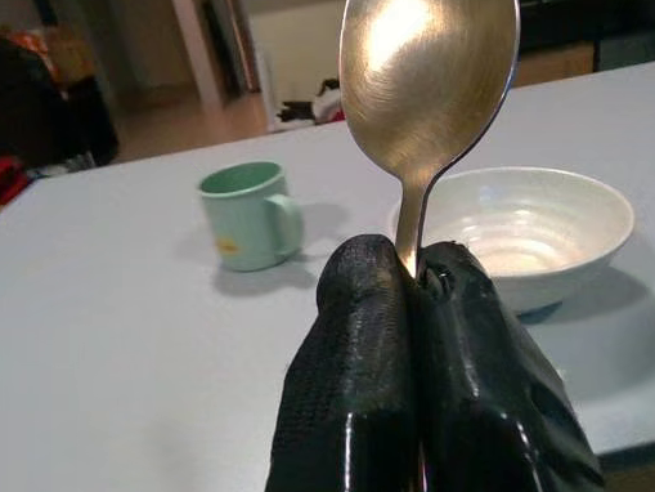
Could you figure out which of the white bowl seen at column 528, row 229 and the surface at column 442, row 80 is farther away? white bowl seen at column 528, row 229
What depth does the camera see the surface at column 108, row 405 at, in cm? Roughly is fine. 35
Distance from the golden metal spoon seen at column 426, row 26 to the white bowl seen at column 528, row 229, in cm? Roughly is fine. 30
Which would the camera see as farther away: the mug seen at column 250, row 215 or the golden metal spoon seen at column 426, row 26? mug
Looking at this photo, what's the depth of the surface at column 256, row 322, in cm? Roughly is fine. 40
